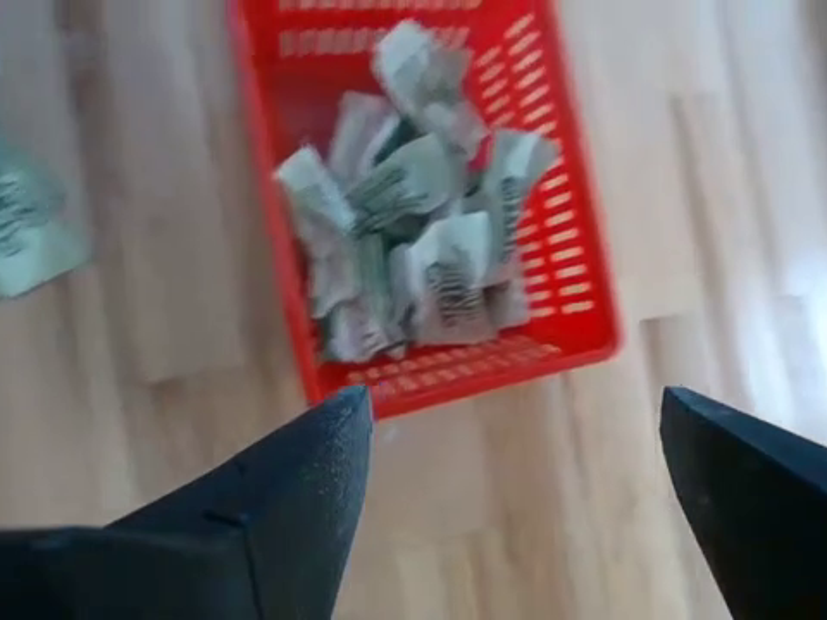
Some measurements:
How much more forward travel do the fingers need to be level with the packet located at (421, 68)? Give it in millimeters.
Something like 136 mm.
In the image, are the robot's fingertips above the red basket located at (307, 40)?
No.
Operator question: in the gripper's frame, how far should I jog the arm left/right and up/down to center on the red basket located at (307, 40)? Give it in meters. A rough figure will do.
The in-plane displacement from the gripper axis to the red basket located at (307, 40) amounts to 0.07 m left and 0.08 m up.
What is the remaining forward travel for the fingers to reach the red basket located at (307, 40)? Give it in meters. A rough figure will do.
0.14 m in the pointing direction.
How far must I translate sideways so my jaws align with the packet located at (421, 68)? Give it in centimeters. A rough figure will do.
Around 3 cm left.
